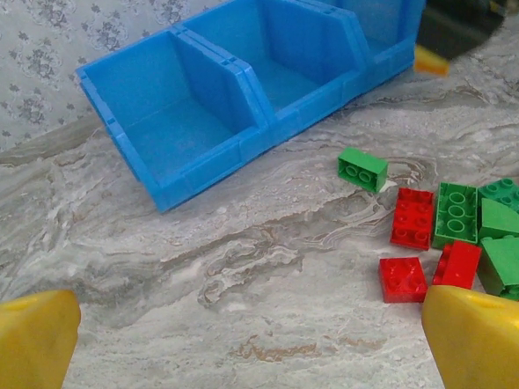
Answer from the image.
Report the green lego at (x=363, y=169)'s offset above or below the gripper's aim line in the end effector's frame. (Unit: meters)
0.075 meters down.

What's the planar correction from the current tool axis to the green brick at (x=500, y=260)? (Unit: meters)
0.193 meters to the right, 0.098 meters down.

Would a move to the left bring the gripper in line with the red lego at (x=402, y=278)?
Nope.

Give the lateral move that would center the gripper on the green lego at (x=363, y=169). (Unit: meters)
0.121 meters to the right.

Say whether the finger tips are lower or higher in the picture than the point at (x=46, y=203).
Lower.

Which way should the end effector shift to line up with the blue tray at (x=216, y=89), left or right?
Left.

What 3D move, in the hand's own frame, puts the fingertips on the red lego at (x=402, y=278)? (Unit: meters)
0.127 meters to the right, 0.123 meters down, 0.150 meters forward.

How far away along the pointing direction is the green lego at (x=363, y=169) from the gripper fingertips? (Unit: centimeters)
About 26.2 centimeters.

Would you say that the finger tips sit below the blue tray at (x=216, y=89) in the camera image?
Yep.

